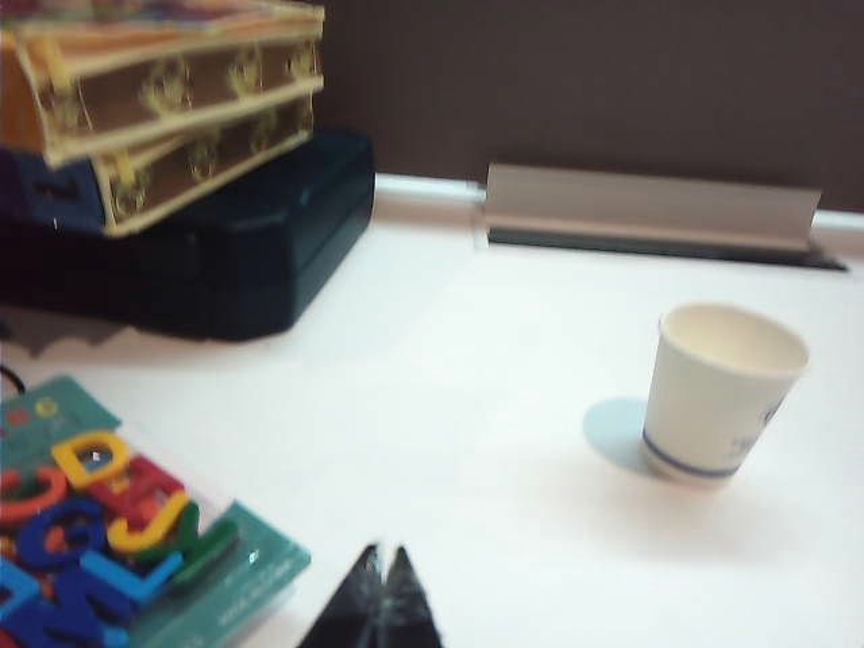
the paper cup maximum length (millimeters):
98
